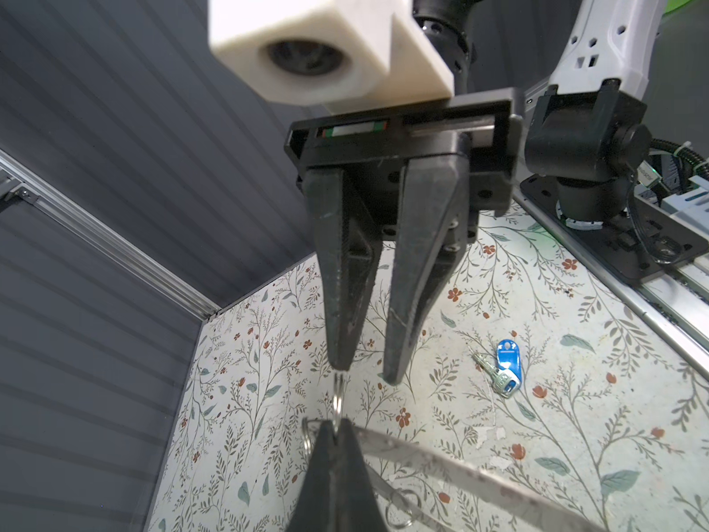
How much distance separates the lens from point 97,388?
1.653 ft

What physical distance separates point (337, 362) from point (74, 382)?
0.61 metres

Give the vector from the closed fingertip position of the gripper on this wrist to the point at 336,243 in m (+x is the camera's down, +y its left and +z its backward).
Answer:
(-0.060, 0.000, -0.028)

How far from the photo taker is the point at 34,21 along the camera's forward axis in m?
0.41

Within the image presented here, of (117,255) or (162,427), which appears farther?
(117,255)

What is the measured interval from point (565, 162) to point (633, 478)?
0.25 metres

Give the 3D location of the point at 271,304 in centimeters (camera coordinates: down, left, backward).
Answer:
(7.7, 18.0, -63.0)

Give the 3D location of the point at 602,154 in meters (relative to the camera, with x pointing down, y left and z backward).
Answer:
(-0.092, -0.217, -0.279)

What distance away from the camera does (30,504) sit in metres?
0.38

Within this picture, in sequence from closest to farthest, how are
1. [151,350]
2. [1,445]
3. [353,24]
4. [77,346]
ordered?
[353,24] < [1,445] < [77,346] < [151,350]

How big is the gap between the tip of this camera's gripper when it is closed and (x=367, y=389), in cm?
32.1

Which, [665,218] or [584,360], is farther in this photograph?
[665,218]

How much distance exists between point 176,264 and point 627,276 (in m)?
0.81

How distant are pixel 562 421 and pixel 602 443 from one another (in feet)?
0.09

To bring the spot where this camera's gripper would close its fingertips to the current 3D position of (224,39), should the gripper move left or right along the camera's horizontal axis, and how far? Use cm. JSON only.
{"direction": "left", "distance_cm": 2.2}

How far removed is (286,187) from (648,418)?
23.45 inches

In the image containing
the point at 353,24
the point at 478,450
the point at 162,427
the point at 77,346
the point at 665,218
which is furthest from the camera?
the point at 162,427

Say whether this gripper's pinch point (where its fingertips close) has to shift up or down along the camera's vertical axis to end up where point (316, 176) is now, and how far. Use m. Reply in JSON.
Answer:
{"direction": "up", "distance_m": 0.087}

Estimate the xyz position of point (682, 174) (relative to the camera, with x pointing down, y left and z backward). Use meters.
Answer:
(-0.095, -0.359, -0.355)

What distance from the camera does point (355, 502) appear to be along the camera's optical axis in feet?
0.21

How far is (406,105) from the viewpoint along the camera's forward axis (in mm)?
123

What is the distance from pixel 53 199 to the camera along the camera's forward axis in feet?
1.79

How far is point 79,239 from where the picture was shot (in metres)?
0.58

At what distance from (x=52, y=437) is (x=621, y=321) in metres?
0.75

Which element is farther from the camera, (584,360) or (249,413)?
(249,413)

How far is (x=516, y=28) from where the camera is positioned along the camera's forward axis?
532mm

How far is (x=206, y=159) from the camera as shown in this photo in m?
0.56
